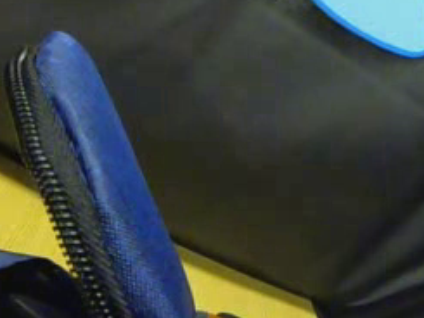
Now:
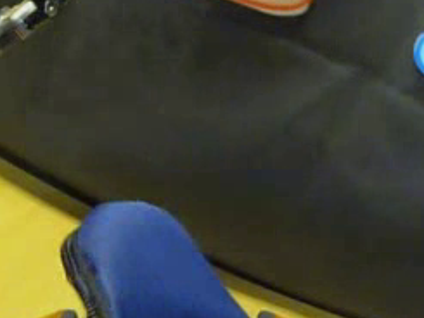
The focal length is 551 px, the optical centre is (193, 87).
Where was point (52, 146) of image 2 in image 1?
out of view
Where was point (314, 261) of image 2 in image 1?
[170, 190]
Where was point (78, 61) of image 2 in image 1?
out of view
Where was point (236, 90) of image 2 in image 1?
out of view
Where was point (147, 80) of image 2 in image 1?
out of view
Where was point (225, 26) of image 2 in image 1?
out of view
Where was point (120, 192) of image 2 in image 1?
out of view
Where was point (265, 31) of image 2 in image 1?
out of view
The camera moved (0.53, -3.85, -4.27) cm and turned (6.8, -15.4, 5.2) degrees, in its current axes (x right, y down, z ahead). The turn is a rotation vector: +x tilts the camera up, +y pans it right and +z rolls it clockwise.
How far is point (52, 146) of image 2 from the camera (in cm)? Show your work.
In image 1: out of view, so can't triangulate
Depth by eye ≈ 64.9 cm
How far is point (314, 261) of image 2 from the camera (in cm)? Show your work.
In image 1: (170, 190)
Lens distortion: too large to triangulate
Depth by eye ≈ 60.9 cm
